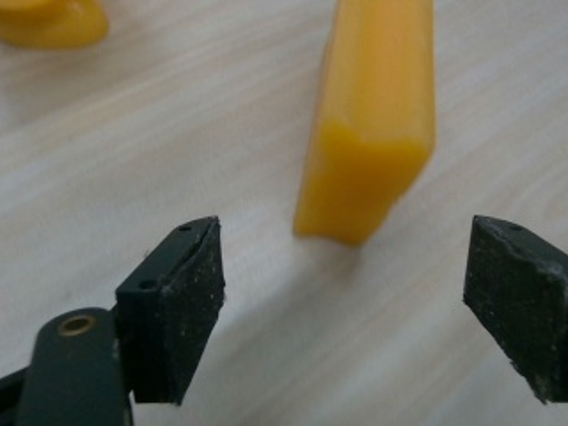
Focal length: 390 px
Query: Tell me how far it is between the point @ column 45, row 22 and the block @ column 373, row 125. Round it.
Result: Estimated: 6 inches.
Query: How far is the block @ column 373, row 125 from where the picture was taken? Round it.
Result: It's 4 inches away.
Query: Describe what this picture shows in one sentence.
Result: A yellow-orange block stands on a pale wood-grain surface between two black gripper jaws, with part of another yellow object at the top left.
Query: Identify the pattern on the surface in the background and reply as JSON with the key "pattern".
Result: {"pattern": "wood grain"}
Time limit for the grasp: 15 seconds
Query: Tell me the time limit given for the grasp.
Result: The time limit for the grasp is 15 seconds.
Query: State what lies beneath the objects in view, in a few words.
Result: a pale wooden-looking surface
